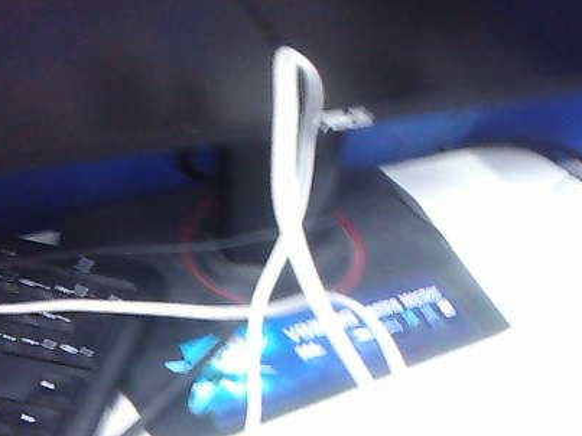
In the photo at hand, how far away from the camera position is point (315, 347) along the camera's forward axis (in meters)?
0.386

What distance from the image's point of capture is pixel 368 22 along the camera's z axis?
314 millimetres

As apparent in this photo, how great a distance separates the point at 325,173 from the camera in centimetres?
39.9

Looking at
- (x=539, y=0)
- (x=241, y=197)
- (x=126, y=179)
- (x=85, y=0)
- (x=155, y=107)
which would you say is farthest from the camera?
(x=126, y=179)

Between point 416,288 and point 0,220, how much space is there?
0.894 feet

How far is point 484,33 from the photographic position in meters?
0.351

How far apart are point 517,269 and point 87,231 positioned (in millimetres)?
305

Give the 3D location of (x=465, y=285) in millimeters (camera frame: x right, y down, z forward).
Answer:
(122, 47, 447)

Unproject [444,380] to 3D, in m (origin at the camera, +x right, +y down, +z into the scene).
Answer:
(0.093, 0.099, 0.388)

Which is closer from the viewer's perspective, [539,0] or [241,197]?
[539,0]

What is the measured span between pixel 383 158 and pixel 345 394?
0.259 metres

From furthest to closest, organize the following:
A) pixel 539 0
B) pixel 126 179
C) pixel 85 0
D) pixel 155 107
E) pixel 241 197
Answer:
pixel 126 179
pixel 241 197
pixel 539 0
pixel 155 107
pixel 85 0

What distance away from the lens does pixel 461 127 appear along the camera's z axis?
1.972ft

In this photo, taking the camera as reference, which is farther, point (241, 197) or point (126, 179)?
point (126, 179)

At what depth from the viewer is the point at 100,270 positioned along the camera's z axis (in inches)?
15.36

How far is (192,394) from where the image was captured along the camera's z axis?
35.1cm

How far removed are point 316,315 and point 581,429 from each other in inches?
6.75

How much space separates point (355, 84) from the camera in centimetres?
33.7

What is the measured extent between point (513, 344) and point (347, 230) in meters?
0.143

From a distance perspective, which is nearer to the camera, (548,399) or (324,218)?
(548,399)

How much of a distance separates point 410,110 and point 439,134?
237 millimetres

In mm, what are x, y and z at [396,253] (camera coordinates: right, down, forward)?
(76, 25, 466)

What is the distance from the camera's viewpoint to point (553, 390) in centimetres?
38.8
